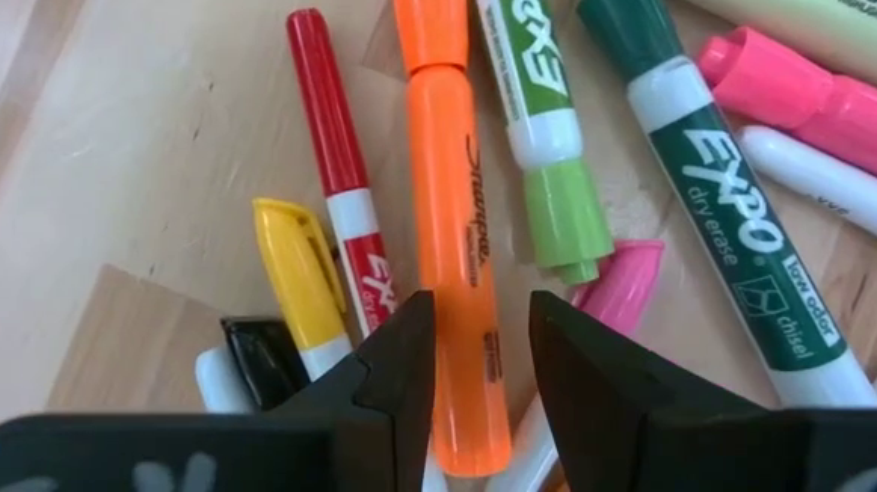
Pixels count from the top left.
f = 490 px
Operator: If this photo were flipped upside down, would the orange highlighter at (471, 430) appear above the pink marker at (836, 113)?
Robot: yes
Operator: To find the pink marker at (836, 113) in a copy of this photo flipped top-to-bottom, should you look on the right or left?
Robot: right
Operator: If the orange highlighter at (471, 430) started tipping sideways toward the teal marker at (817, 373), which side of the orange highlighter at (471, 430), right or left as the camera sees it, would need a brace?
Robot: right
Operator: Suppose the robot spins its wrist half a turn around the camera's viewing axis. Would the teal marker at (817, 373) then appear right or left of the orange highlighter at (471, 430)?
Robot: left
